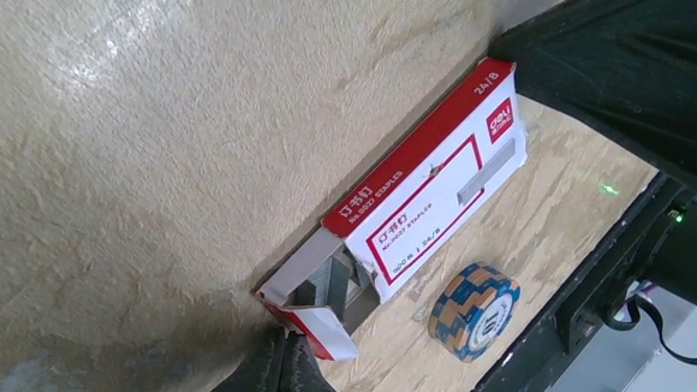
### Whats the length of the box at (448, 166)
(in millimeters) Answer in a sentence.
The overall length of the box at (448, 166) works out to 90 millimeters.

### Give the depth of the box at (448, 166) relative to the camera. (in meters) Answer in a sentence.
The box at (448, 166) appears at a camera distance of 0.143 meters.

